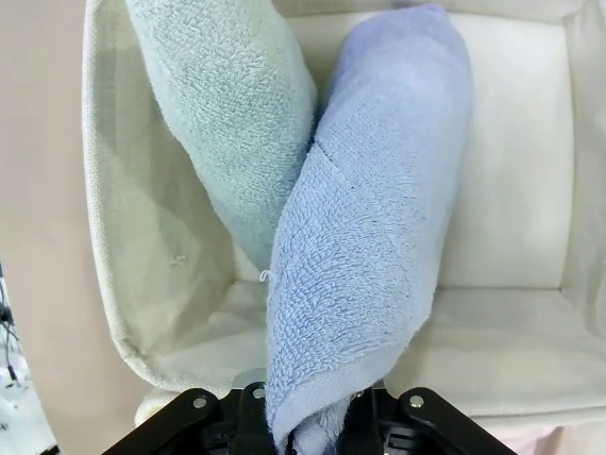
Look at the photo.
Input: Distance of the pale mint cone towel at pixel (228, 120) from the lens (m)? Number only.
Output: 0.139
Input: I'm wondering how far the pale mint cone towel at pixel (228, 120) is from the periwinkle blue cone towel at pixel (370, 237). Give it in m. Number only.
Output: 0.071
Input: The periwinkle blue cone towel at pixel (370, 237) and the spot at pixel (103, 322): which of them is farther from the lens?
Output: spot at pixel (103, 322)
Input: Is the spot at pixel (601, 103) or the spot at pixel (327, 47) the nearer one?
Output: spot at pixel (601, 103)
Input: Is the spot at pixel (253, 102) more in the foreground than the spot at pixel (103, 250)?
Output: Yes
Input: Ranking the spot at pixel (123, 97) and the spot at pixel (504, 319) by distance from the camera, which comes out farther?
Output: spot at pixel (504, 319)
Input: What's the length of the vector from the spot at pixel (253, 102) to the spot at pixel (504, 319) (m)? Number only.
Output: 0.194
